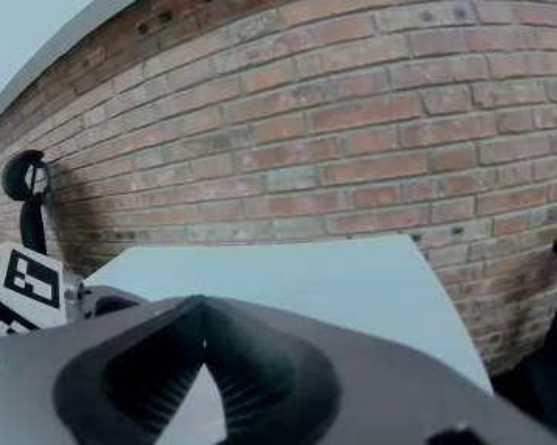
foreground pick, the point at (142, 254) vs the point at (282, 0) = point at (282, 0)
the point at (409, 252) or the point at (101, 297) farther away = point at (409, 252)
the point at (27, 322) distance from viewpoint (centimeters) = 10.7
